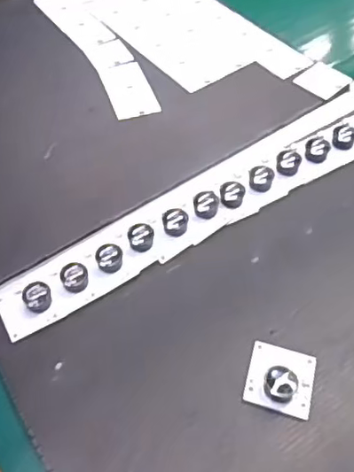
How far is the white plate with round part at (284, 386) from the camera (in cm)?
41.0
